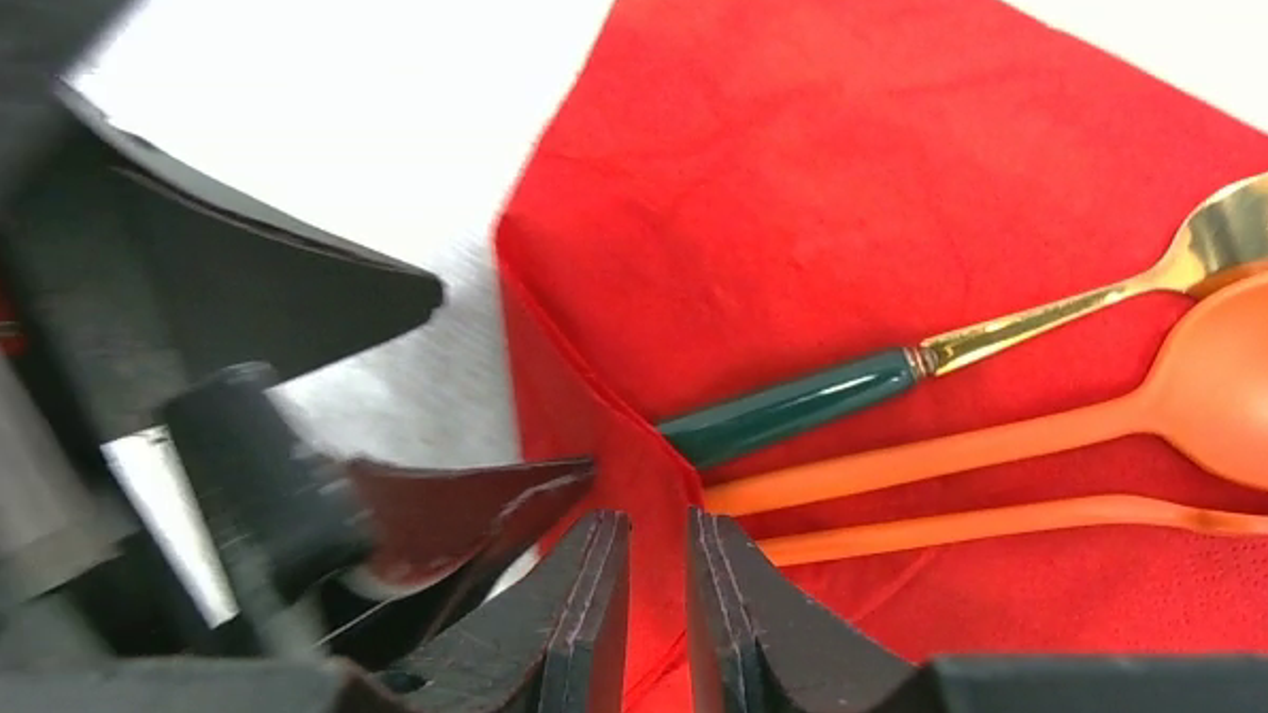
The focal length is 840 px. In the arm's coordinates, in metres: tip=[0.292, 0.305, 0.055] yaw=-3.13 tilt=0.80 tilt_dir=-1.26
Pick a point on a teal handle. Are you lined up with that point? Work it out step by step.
Teal handle: pixel (735, 426)
Where the gripper would land if lowered vertically: (698, 475)
Error right in the picture ≈ 0.008 m
Error up in the picture ≈ 0.012 m
Picture right, in the arm's axes = (cos(yaw), sin(yaw)) = (cos(-3.13), sin(-3.13)) = (-1.000, -0.012)
Picture up, in the arm's axes = (-sin(yaw), cos(yaw)) = (0.012, -1.000)
Move = error right · picture right + error up · picture up = 0.008 · (-1.000, -0.012) + 0.012 · (0.012, -1.000) = (-0.008, -0.012) m
Target = tip + move = (0.292, 0.305) + (-0.008, -0.012) = (0.284, 0.293) m
Length of the move = √((-0.008)² + (-0.012)²) = 0.014 m
Lined up (within 0.02 m)? 0.014 < 0.02, so yes
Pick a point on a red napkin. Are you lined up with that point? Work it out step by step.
Red napkin: pixel (815, 158)
Where the gripper would land if lowered vertically: (698, 475)
Error right in the picture ≈ 0.024 m
Error up in the picture ≈ 0.070 m
Picture right, in the arm's axes = (cos(yaw), sin(yaw)) = (cos(-3.13), sin(-3.13)) = (-1.000, -0.012)
Picture up, in the arm's axes = (-sin(yaw), cos(yaw)) = (0.012, -1.000)
Move = error right · picture right + error up · picture up = 0.024 · (-1.000, -0.012) + 0.070 · (0.012, -1.000) = (-0.023, -0.070) m
Target = tip + move = (0.292, 0.305) + (-0.023, -0.070) = (0.269, 0.235) m
Length of the move = √((-0.023)² + (-0.070)²) = 0.074 m
Lined up (within 0.02 m)? 0.074 ≥ 0.02, so no
